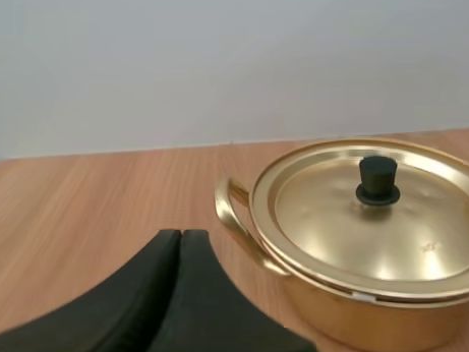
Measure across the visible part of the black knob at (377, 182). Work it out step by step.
True size: about 3.1 cm
Edges: (377, 156), (377, 204)
Apparent size = 204 - 156 = 48 px
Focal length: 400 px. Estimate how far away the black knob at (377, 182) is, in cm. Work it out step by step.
Distance = focal length * true size / apparent size = 400 * 3.1 / 48 = 25.8 cm
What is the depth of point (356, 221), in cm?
24.4
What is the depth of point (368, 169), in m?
0.248
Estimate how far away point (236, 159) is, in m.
0.472
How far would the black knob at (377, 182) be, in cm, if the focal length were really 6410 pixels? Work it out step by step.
Distance = focal length * true size / apparent size = 6410 * 3.1 / 48 = 414.0 cm
